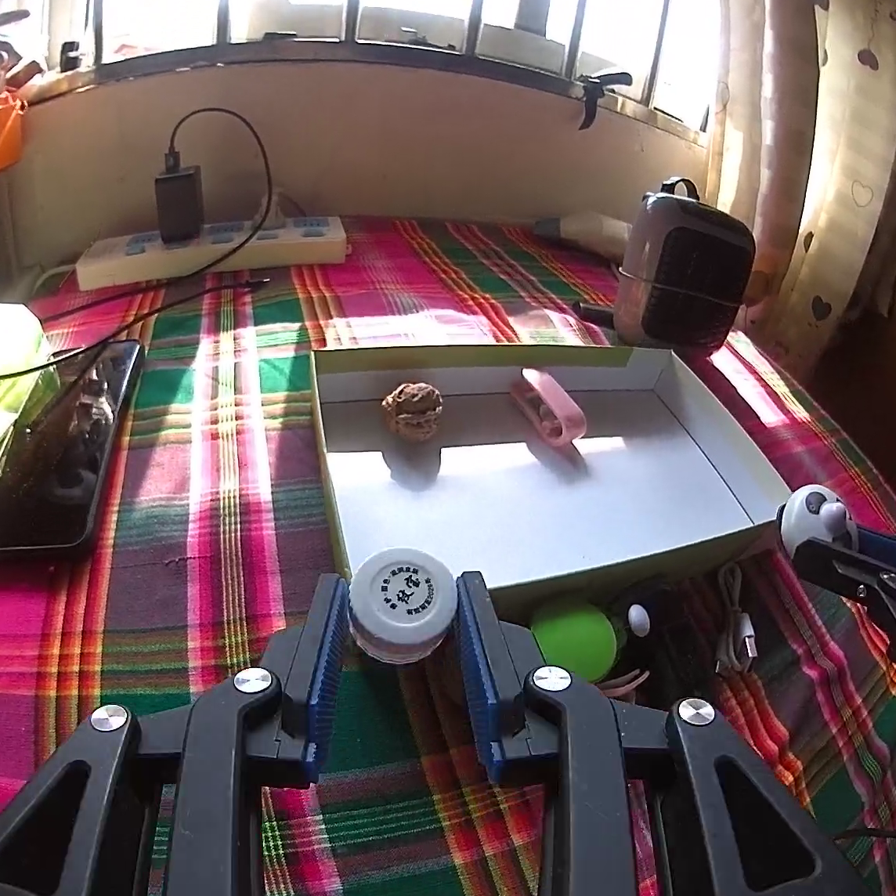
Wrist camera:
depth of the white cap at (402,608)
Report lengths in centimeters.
11.1 cm
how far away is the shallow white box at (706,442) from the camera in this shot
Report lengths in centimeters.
26.6 cm
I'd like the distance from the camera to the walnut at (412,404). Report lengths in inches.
9.1 in
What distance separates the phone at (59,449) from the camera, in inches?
8.4 in
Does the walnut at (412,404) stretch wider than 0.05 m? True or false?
False
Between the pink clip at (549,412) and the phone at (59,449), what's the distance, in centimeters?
27.1 cm
